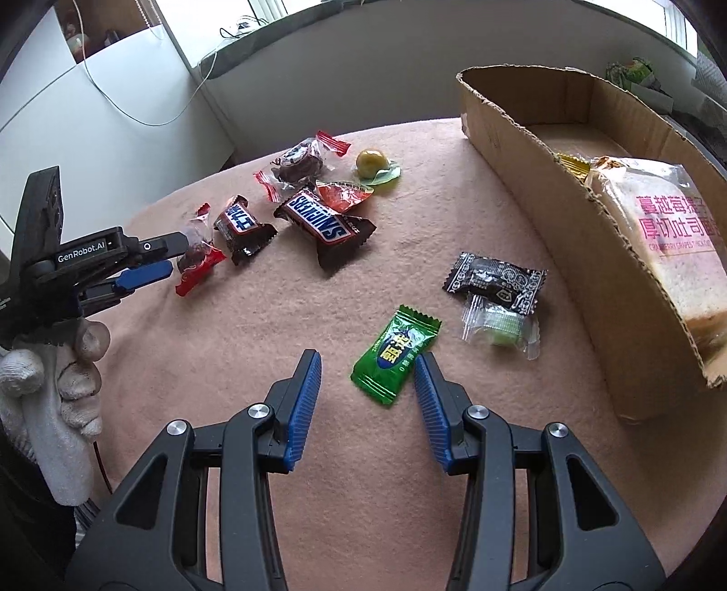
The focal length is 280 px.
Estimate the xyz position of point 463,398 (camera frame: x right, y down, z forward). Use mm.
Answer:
(33, 37, 85)

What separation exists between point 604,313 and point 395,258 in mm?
119

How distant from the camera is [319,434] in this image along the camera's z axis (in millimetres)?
118

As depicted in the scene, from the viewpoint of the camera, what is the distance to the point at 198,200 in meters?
0.302

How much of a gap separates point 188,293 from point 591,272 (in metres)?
0.272

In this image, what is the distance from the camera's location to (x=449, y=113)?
600 millimetres

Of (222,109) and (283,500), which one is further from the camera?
(222,109)

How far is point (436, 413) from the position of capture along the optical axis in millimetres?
81

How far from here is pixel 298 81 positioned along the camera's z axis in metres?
0.555

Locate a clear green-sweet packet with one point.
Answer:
(502,325)

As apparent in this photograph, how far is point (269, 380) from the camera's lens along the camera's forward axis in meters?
0.142

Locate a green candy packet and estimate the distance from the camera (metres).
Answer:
[393,355], 0.128 metres

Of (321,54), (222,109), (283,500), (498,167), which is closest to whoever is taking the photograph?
(283,500)

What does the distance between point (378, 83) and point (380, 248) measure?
608 mm

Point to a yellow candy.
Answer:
(373, 164)

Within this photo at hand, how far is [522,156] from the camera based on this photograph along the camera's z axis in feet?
0.390

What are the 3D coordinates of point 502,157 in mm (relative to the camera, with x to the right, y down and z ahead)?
(88, -84, 151)

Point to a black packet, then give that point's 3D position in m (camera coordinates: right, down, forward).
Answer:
(498, 280), at (0.066, -0.004, 0.128)

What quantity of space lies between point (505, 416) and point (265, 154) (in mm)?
885

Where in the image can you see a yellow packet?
(575, 166)

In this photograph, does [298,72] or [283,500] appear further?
[298,72]

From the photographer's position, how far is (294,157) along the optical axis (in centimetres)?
22.0

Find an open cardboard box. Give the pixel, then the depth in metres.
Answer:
[541,155], 0.097 metres
